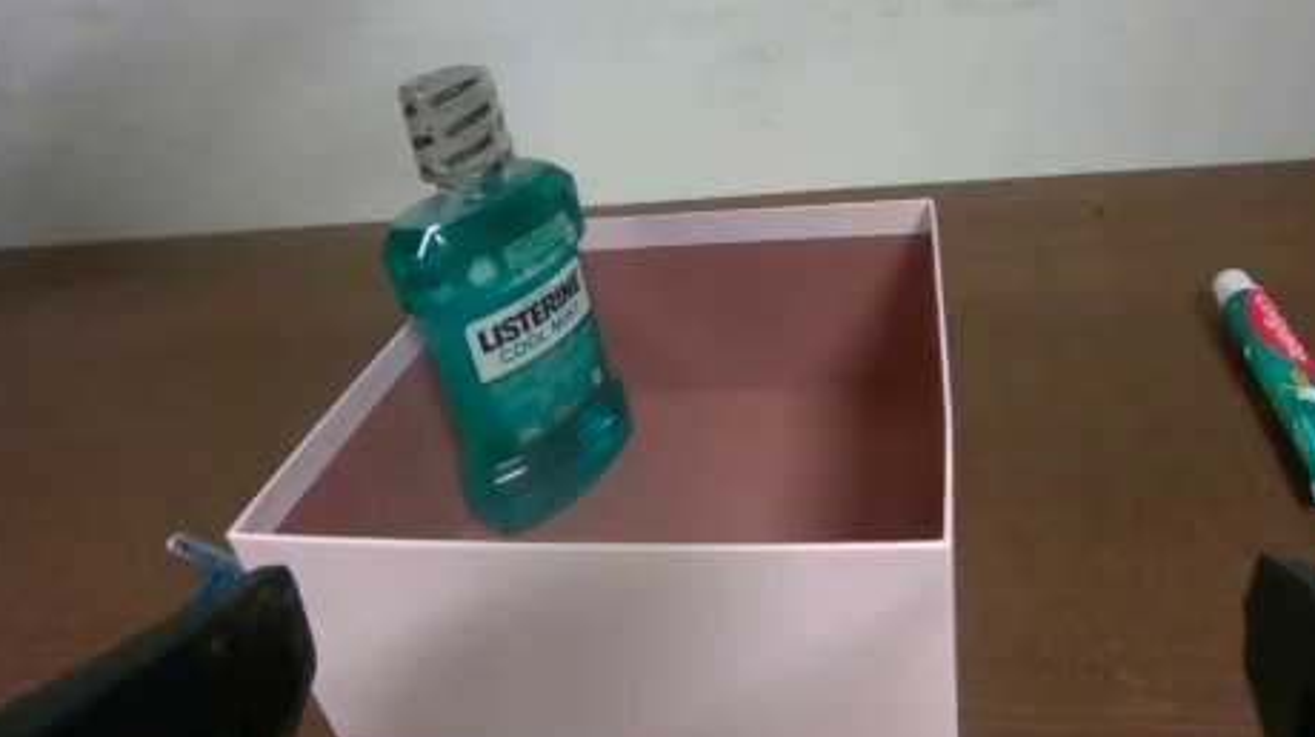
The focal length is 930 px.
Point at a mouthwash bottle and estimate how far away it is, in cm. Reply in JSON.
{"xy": [484, 267], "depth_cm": 31.9}
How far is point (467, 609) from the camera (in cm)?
24.3
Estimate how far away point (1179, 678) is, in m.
0.275
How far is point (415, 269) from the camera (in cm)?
31.5
